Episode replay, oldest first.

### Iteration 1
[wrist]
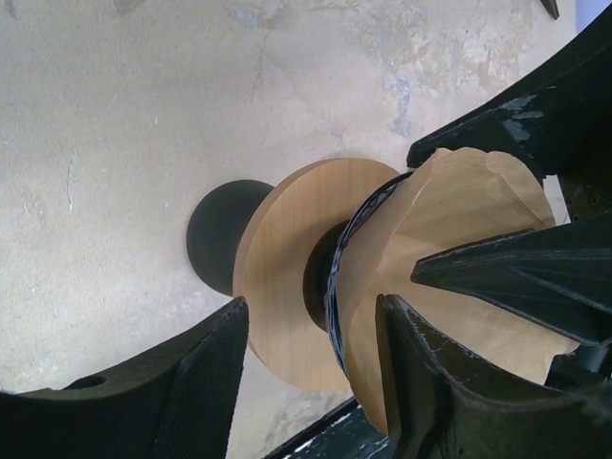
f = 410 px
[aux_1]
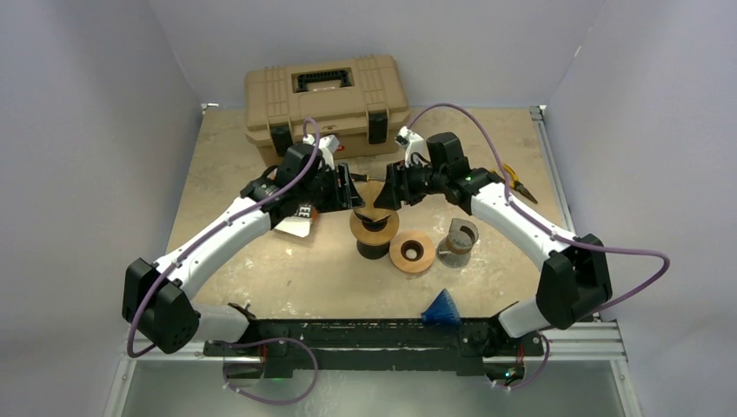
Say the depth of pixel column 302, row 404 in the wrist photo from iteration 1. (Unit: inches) 15.1 inches
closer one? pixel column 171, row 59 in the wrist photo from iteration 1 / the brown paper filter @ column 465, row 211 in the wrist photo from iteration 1 The brown paper filter @ column 465, row 211 in the wrist photo from iteration 1

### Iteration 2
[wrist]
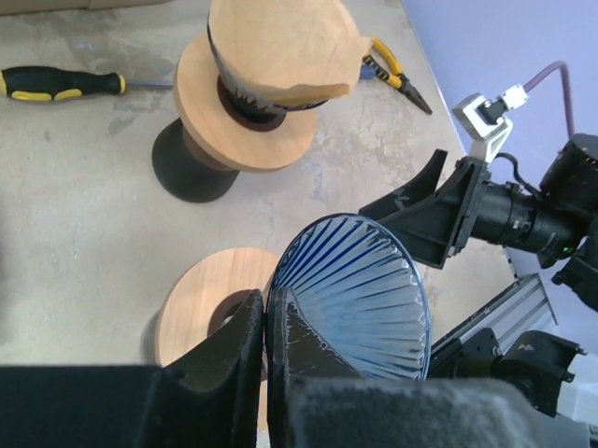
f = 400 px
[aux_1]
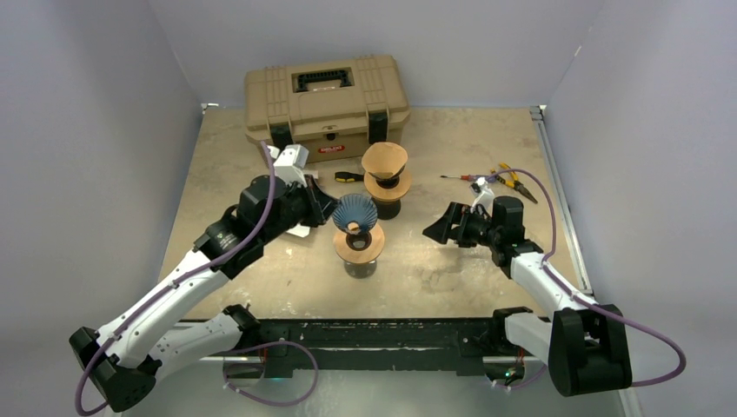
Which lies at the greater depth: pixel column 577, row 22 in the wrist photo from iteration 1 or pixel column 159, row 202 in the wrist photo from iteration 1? Pixel column 577, row 22 in the wrist photo from iteration 1
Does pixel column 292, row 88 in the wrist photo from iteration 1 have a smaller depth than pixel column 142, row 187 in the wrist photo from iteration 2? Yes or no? Yes
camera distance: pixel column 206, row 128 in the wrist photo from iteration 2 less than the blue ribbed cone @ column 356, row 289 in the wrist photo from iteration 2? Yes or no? No
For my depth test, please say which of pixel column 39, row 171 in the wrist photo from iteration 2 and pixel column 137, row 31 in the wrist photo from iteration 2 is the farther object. Pixel column 137, row 31 in the wrist photo from iteration 2
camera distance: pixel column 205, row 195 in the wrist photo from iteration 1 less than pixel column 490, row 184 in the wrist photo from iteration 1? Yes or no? No
